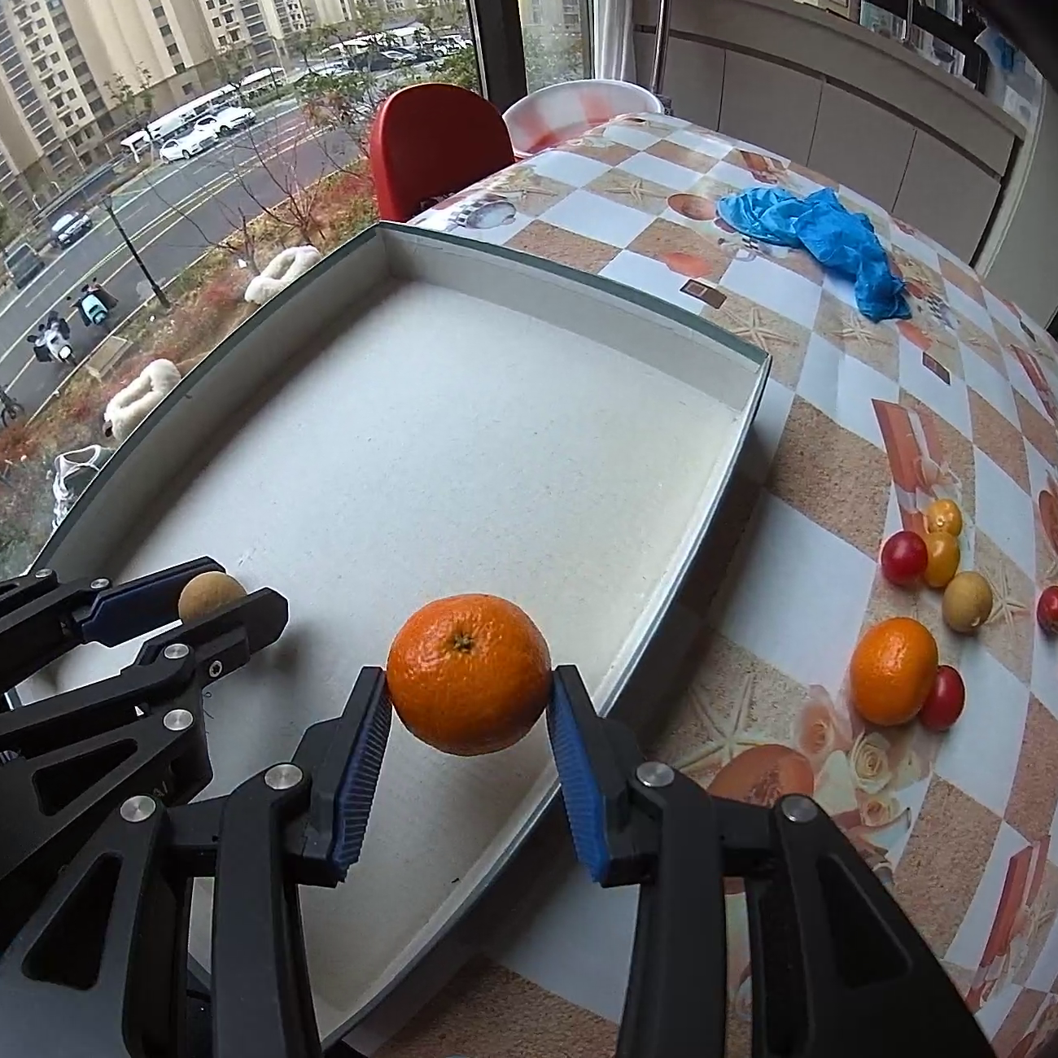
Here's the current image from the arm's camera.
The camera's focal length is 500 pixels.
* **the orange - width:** 3.8 centimetres
